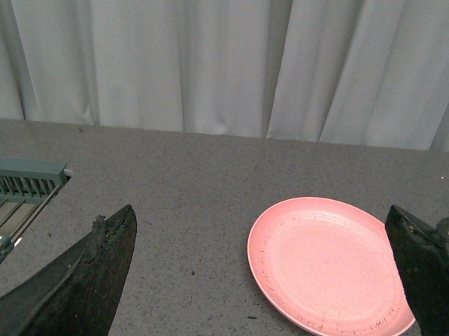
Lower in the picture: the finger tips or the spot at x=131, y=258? the spot at x=131, y=258
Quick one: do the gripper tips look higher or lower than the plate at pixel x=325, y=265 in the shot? higher
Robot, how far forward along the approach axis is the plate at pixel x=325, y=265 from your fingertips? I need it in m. 0.204
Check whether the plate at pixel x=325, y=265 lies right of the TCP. yes
